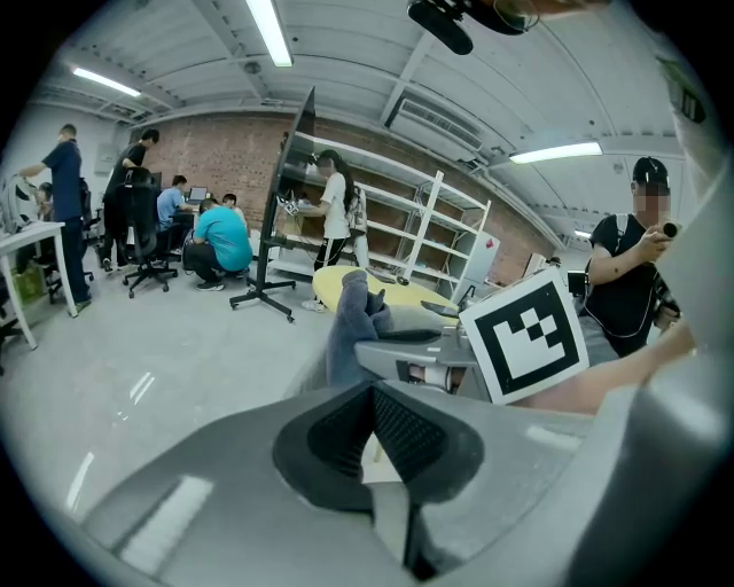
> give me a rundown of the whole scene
Fisheye view from a gripper in a bright workshop or office with a brick wall, white shelving and a glossy light floor. The dark ridged gripper fingers are in the foreground, with a grey-blue fabric item and a yellow surface just beyond them, and a black and white square marker to the right. Several people are around the room, some near desks and chairs on the left, one by a screen on a wheeled stand and one in a black cap on the right.
> Please verify whether the lens is less than 100 cm from the point at column 489, row 158.
no
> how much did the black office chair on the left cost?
Can't tell the chair's price from the photo.
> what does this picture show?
A wide fisheye view past a gripper's fingers toward a grey-blue fabric item and a yellow surface, in a room with several people, shelves and a brick wall.
> i need the depth for the point at column 241, row 205
Answer in a sentence.
Seen from the camera, the point at column 241, row 205 lies at a depth of 220 cm.
> Okay, the point at column 449, row 364 versus the cloth at pixel column 350, row 327: which one's closer to the camera? Answer in a sentence.
Comparing the point at column 449, row 364 with the cloth at pixel column 350, row 327, the nearer to the camera is the point at column 449, row 364.
